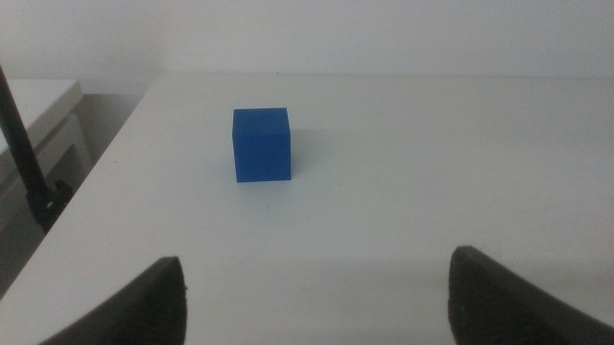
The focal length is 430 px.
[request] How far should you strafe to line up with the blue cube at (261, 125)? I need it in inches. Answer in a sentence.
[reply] I need to move sideways to line up with the blue cube at (261, 125), and the move is 1.7 in left.
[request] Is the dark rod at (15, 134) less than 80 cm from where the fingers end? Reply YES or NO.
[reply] YES
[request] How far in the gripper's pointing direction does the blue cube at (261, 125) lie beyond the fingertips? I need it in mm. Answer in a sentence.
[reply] Counting only the direction the gripper points, the blue cube at (261, 125) is ahead of the jaw tips by 275 mm.
